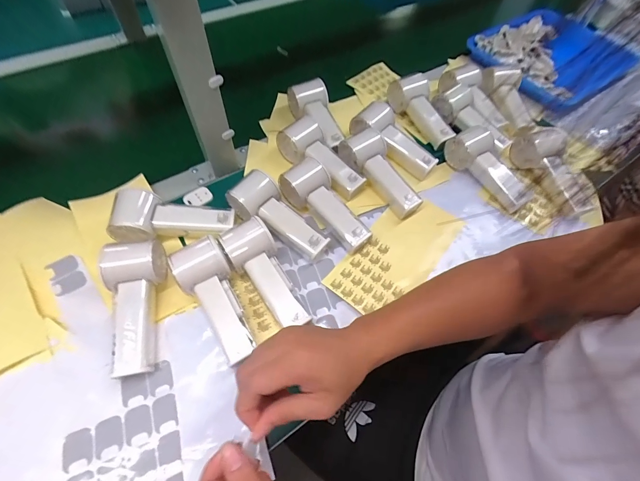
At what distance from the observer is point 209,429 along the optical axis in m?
0.314

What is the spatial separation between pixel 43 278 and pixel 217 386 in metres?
0.259

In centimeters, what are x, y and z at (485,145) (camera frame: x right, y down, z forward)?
(27.4, -15.7, 50.9)

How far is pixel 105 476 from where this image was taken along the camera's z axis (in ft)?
0.947

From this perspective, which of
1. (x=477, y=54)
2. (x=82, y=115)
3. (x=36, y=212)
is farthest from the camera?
(x=82, y=115)

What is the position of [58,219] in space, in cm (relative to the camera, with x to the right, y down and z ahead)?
(-35.6, -2.8, 41.7)

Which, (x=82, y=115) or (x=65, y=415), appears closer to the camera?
(x=65, y=415)

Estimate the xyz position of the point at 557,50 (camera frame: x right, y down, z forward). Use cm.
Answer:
(57.7, -46.0, 74.4)

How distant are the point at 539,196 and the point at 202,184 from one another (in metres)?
0.540

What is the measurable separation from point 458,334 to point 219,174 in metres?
0.391

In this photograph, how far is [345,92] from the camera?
65.6 centimetres

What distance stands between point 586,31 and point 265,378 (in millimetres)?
1083

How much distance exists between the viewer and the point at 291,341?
0.265 meters

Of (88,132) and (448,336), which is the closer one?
(448,336)

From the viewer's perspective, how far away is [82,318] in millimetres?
356

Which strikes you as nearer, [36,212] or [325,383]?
[325,383]

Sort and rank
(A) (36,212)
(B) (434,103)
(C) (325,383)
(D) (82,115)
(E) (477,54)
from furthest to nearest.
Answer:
(D) (82,115), (E) (477,54), (B) (434,103), (A) (36,212), (C) (325,383)

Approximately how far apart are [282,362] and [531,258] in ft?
0.933

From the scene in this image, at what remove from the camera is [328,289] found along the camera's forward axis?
0.395 m

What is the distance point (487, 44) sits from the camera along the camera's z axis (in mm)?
692

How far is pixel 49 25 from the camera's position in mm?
689

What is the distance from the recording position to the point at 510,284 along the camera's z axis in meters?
0.330

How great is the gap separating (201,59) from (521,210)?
19.33 inches
